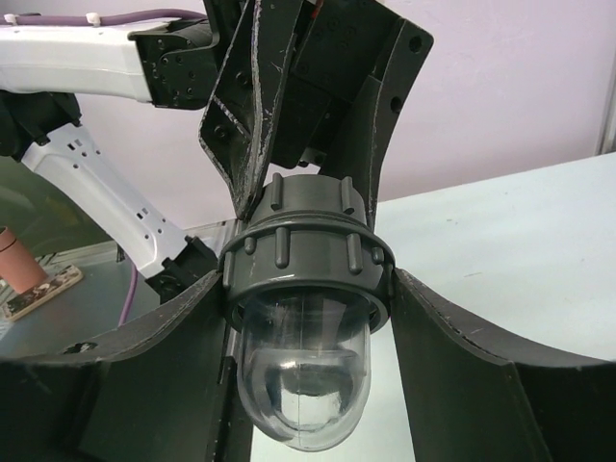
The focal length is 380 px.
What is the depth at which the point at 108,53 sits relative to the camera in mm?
316

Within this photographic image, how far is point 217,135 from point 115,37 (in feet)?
0.630

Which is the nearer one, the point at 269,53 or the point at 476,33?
the point at 269,53

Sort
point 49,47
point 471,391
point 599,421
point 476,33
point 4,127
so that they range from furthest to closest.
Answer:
point 476,33
point 4,127
point 49,47
point 471,391
point 599,421

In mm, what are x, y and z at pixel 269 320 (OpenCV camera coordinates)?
(-15, 31, 131)

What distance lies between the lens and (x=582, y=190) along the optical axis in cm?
63.5

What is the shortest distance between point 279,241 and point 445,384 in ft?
0.224

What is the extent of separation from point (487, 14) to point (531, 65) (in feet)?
0.416

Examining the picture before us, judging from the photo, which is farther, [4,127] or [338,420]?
[4,127]

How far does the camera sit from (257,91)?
0.165m

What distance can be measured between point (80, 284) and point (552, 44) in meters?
0.999

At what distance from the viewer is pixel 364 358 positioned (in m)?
0.134

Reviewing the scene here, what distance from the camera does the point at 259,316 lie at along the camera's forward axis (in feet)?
0.438

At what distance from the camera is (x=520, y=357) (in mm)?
66

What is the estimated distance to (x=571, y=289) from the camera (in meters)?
0.484

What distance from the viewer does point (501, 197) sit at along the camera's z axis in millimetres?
674

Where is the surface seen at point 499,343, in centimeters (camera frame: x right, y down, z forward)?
(3.9, 2.3, 7.8)
